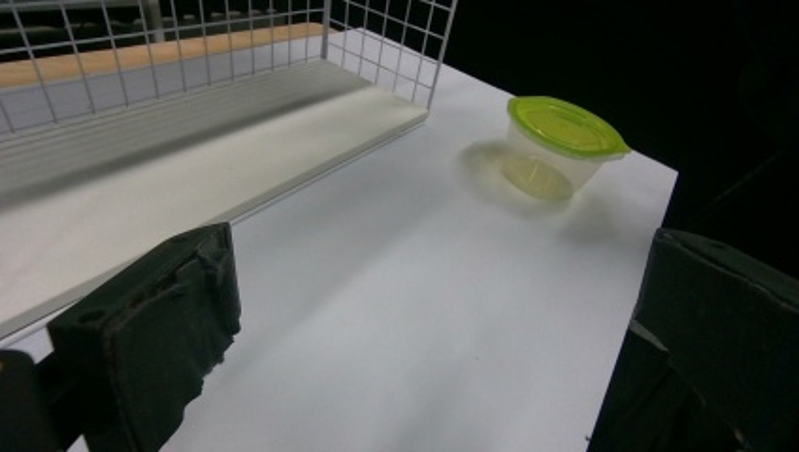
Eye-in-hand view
Does a 39mm opening suffice to grasp the yellow-green translucent container located at <564, 142> across its width?
Answer: No
How far back from the lens is the yellow-green translucent container located at <564, 142>? Report lengths in millimeters.
Answer: 345mm
